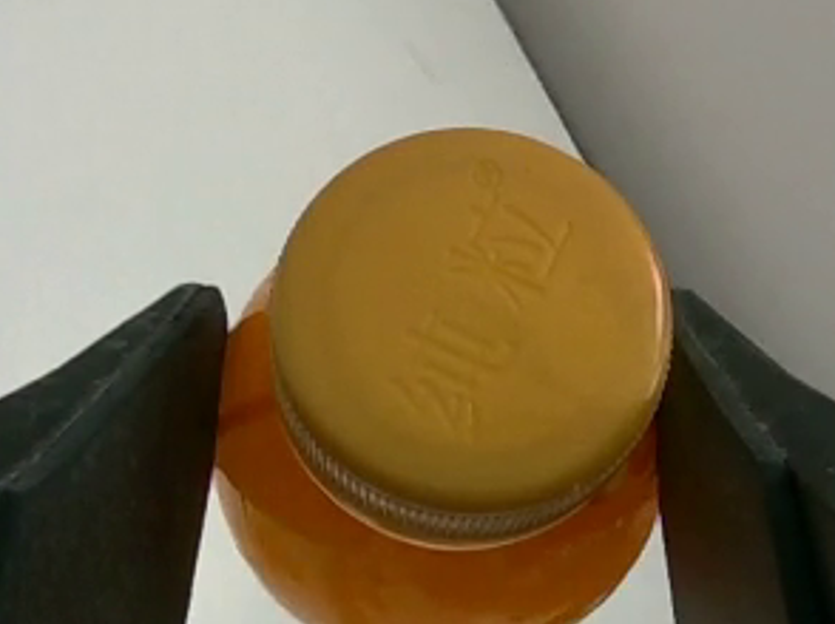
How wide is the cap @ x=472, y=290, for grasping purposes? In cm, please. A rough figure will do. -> 4cm.
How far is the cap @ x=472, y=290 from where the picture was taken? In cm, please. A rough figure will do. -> 11cm.
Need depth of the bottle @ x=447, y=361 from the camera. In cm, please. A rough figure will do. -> 11cm.
